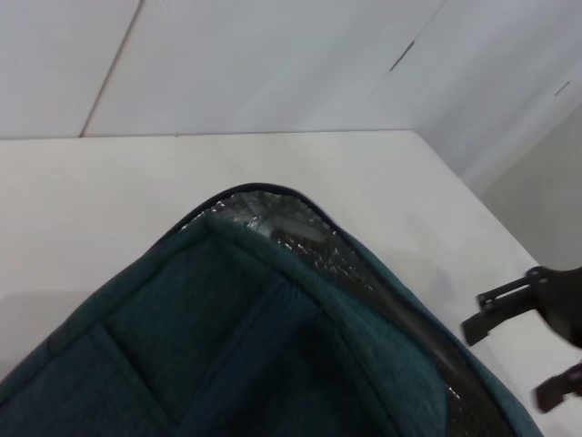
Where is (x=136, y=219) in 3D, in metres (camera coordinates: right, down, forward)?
(-0.117, -0.001, 0.439)

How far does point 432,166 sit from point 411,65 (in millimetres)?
204

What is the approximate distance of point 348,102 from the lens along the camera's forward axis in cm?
69.9

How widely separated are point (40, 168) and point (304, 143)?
0.340 meters

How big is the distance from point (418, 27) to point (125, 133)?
36.5 cm

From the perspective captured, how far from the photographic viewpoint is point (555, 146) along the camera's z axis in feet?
5.568

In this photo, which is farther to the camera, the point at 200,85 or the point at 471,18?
the point at 471,18

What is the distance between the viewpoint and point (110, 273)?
391 millimetres

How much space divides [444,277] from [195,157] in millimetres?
327

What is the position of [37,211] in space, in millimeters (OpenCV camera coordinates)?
(-173, -7, 391)

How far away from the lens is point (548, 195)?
5.729 feet

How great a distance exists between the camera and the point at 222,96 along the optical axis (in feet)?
1.742

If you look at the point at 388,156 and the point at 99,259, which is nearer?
the point at 99,259

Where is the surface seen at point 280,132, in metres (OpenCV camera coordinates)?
(-0.006, -0.106, 0.662)

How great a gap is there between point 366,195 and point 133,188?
1.046ft

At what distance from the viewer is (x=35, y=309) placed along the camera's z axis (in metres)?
0.342

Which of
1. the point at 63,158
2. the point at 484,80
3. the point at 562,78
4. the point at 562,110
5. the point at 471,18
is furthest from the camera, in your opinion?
the point at 562,110

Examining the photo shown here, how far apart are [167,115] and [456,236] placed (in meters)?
0.436

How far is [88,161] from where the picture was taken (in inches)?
17.76

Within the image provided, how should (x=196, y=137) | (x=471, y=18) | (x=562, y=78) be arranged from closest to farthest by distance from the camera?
(x=196, y=137) < (x=471, y=18) < (x=562, y=78)

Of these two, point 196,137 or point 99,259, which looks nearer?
point 99,259

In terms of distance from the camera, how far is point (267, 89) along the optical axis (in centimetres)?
56.8

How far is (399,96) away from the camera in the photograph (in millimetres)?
778
